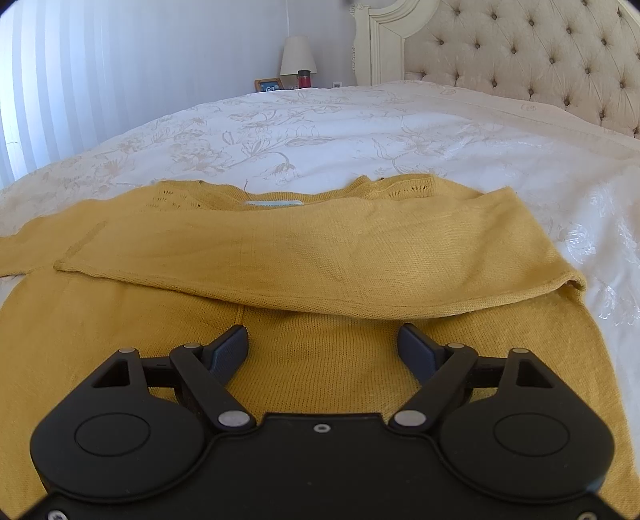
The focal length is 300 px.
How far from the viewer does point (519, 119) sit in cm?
54.9

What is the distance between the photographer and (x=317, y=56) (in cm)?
138.8

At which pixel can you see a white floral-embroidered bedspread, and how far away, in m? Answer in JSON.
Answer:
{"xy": [320, 131], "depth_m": 0.399}

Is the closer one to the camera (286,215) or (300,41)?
(286,215)

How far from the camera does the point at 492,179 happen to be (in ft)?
0.92

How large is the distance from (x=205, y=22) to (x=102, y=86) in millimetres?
605

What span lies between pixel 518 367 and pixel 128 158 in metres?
0.54

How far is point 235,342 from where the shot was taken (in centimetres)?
11.4

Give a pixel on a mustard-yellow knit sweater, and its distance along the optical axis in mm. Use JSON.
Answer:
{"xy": [320, 360], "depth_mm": 124}

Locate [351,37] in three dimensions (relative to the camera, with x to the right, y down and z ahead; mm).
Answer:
(142, -1157, 1201)

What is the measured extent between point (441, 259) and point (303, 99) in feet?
2.28

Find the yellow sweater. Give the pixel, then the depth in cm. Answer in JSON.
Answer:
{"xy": [320, 247], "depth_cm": 17.7}

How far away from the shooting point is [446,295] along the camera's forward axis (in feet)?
0.46

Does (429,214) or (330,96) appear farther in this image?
(330,96)

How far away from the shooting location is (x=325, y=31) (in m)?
1.27

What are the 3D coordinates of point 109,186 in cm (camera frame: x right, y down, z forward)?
(-28.0, -10.1, 30.8)

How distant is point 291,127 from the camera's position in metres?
0.42

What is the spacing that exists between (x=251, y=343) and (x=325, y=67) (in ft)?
5.56

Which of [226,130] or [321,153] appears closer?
[321,153]

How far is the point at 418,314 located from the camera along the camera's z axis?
12.9cm
